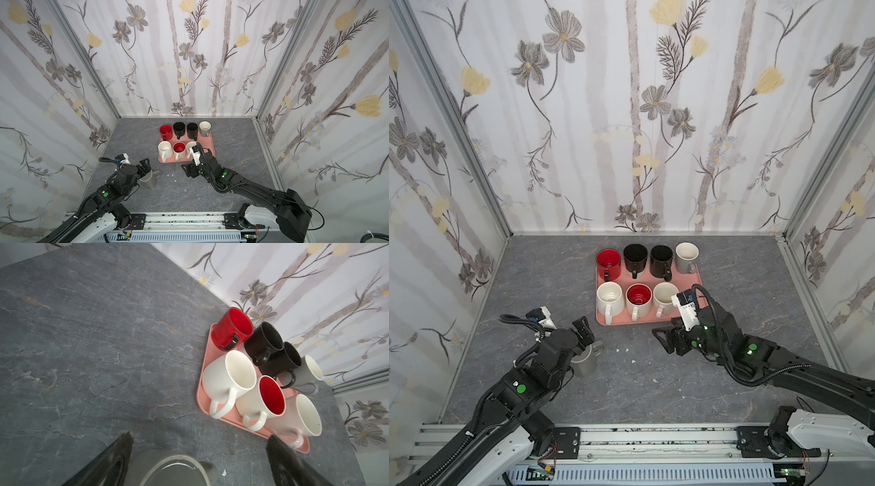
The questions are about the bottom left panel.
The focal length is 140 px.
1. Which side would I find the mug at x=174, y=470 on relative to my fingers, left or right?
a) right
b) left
b)
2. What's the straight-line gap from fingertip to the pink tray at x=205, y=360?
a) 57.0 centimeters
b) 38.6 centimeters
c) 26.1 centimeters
c)
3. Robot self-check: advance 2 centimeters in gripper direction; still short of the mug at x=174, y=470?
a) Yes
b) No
b)
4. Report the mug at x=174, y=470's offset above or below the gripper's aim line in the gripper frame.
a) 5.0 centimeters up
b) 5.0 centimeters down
b)
